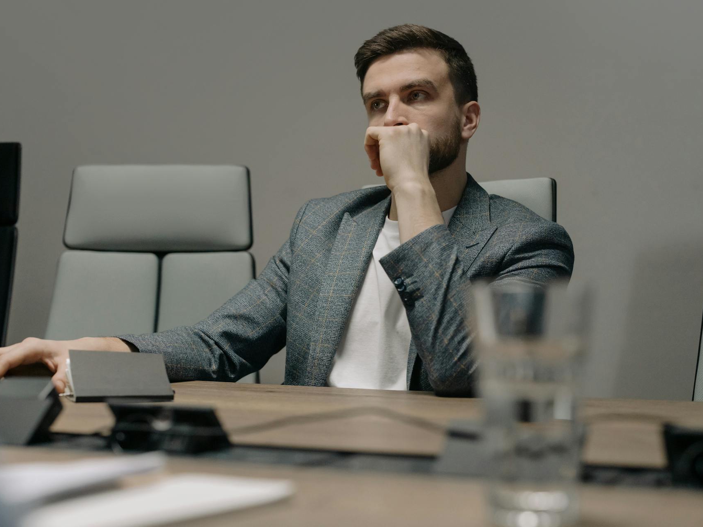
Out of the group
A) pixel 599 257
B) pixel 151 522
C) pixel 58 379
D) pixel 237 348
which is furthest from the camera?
pixel 599 257

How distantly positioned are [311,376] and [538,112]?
147 cm

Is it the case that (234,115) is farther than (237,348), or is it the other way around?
(234,115)

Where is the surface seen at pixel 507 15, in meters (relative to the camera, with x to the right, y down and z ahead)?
(0.53, -0.84, 2.33)

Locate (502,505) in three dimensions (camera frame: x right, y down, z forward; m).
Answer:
(0.08, 0.13, 0.36)

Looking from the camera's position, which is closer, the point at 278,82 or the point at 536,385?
the point at 536,385

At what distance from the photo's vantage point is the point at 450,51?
150 cm

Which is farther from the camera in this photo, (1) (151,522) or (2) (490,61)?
(2) (490,61)

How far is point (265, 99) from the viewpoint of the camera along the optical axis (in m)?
2.54

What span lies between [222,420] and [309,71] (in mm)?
2028

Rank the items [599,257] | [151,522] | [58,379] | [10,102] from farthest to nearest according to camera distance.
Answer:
1. [10,102]
2. [599,257]
3. [58,379]
4. [151,522]

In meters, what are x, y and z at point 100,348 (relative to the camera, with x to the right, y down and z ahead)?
(-0.38, 0.13, 1.04)

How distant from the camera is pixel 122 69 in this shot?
266 centimetres

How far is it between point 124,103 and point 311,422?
2310mm

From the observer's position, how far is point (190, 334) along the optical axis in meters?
1.18

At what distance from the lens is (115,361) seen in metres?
0.88

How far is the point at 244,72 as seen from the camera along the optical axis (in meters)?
2.56

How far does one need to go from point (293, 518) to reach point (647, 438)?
36cm

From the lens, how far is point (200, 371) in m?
1.14

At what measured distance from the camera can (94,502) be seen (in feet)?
1.22

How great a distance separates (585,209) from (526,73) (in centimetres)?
50

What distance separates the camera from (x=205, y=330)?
123 centimetres

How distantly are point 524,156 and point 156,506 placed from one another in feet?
7.00
